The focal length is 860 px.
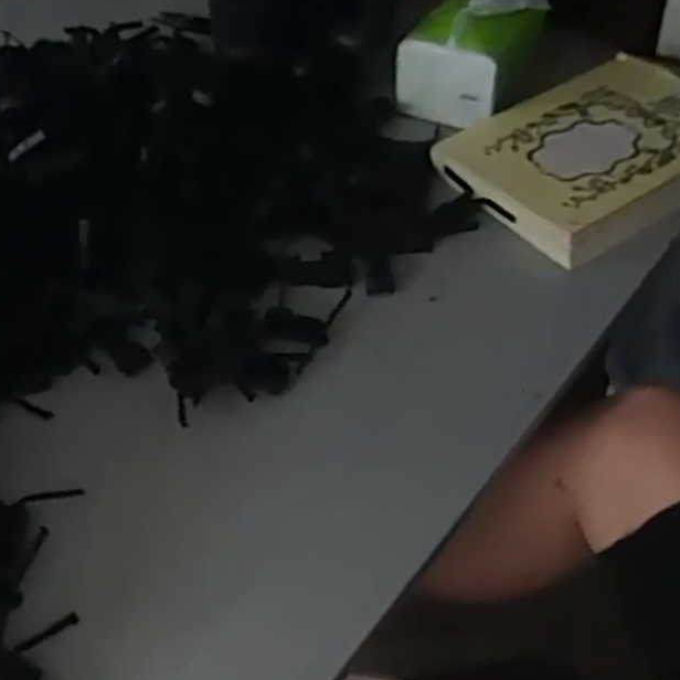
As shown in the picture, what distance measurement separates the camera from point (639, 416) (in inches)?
23.38

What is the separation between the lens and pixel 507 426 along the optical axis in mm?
573

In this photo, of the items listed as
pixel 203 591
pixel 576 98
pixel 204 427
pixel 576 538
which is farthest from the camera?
pixel 576 98

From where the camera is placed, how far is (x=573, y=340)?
60.8 cm

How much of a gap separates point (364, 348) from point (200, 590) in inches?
8.23

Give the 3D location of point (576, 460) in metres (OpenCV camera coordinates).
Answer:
(0.170, 0.087, 0.606)

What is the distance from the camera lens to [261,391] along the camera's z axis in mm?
578

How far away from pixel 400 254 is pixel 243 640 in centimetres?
32.7

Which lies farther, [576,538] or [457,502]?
[576,538]

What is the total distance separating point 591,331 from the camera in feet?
2.00

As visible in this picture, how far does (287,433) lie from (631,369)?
400 mm

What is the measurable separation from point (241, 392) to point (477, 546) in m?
0.22

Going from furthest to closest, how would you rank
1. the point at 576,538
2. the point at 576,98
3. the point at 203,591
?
the point at 576,98, the point at 576,538, the point at 203,591

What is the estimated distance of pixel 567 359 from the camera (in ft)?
1.96

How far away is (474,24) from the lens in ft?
2.40

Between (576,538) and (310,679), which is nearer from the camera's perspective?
(310,679)

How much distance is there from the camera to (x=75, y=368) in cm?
60.3

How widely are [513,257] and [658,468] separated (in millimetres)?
198

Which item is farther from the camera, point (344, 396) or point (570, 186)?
point (570, 186)

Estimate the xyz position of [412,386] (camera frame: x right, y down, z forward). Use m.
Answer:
(0.050, 0.033, 0.594)

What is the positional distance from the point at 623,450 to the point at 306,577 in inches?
9.58

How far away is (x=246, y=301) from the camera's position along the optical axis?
62.2cm

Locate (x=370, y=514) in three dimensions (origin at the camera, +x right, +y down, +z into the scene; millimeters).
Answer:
(19, 110, 528)
